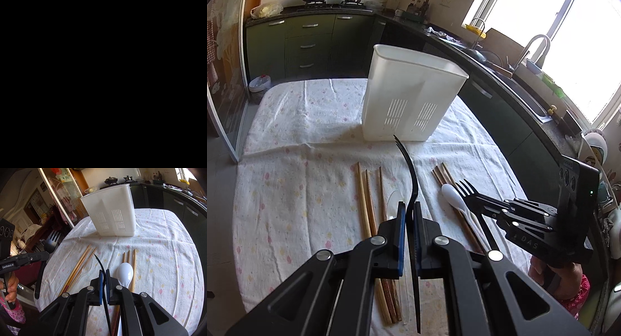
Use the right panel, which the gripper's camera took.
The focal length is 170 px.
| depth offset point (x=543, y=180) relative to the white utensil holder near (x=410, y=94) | 34.1 cm |
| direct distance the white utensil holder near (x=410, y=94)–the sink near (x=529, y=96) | 102.7 cm |
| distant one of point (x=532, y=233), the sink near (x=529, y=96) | the sink near (x=529, y=96) |
